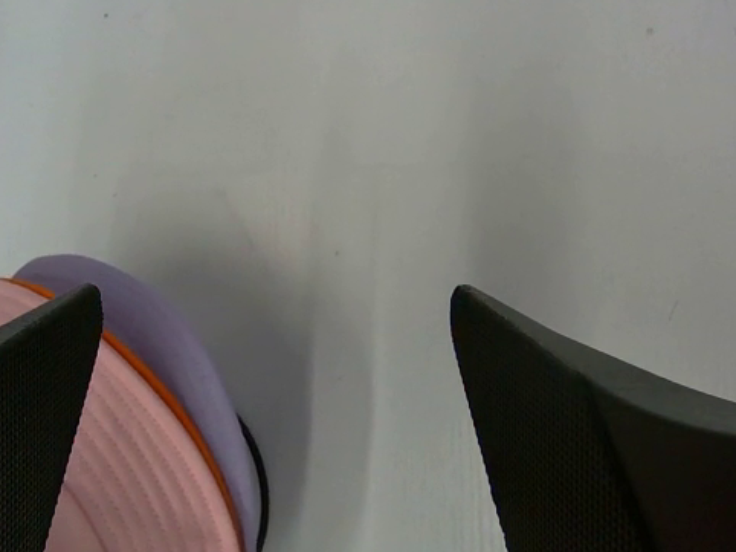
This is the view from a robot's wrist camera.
**Question:** What's the distance between the gripper's fingertips and the pink hat at x=144, y=520?
Options: 243 mm | 148 mm
**Answer:** 148 mm

**Question:** Before grasping the purple hat at x=147, y=323, does the gripper need to go left?
Options: Yes | No
**Answer:** Yes

**Question:** How far away along the pointing direction is the purple hat at x=147, y=323 from the gripper fingertips?
Options: 60 mm | 92 mm
**Answer:** 60 mm

